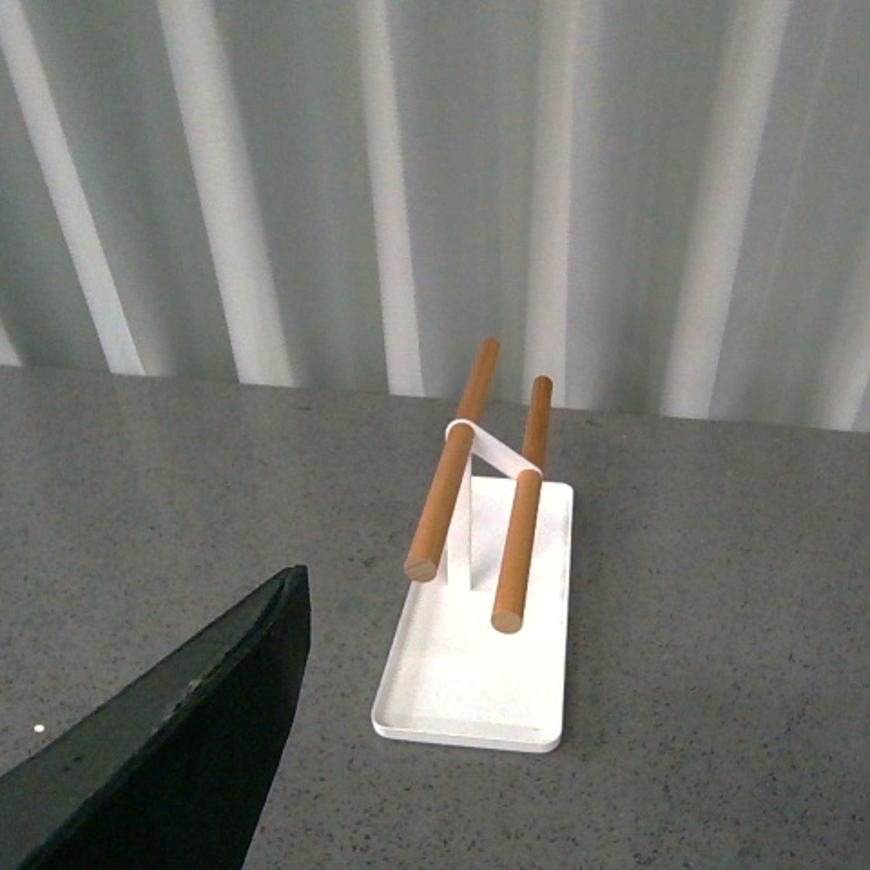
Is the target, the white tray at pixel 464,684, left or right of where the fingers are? left
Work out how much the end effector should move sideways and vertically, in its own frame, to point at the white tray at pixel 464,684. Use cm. 4.9 centimetres to the left, 26.4 centimetres down
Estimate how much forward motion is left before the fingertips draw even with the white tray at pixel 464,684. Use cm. 22.0 centimetres
